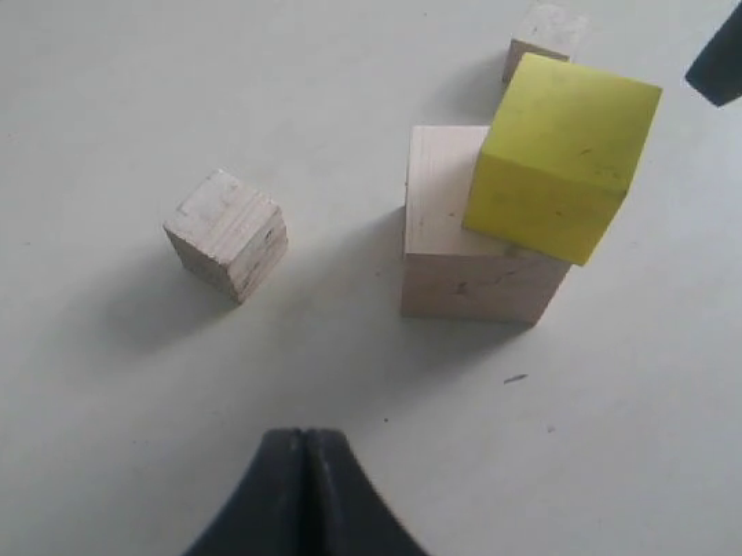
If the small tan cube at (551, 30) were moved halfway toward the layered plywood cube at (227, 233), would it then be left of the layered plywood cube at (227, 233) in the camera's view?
No
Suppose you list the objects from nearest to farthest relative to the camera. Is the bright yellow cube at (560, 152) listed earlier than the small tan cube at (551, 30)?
Yes
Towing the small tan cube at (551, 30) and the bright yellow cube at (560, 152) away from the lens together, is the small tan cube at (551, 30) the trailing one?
No
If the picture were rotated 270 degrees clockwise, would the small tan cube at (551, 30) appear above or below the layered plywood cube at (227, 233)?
Above
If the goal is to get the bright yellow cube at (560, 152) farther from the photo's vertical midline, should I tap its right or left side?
Left
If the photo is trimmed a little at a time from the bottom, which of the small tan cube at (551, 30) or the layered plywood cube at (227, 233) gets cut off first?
The layered plywood cube
